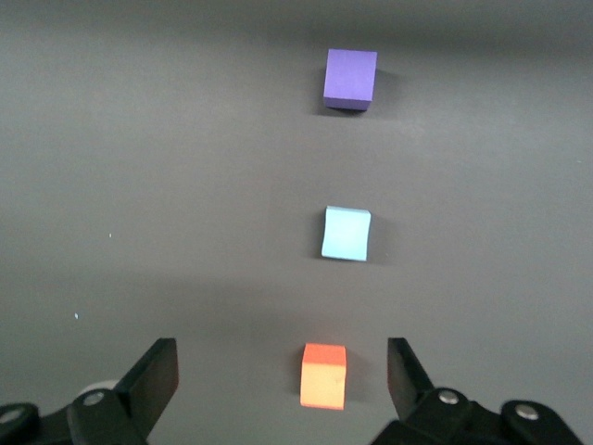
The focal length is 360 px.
farther object (the spot at pixel (195, 375) | the orange block at pixel (323, 375)) = spot at pixel (195, 375)
farther object (the spot at pixel (72, 277) | the purple block at pixel (351, 78)) = spot at pixel (72, 277)
farther object (the spot at pixel (168, 421) | the blue block at pixel (345, 233)) = spot at pixel (168, 421)
farther object (the spot at pixel (14, 279) | the spot at pixel (393, 125)) = spot at pixel (14, 279)
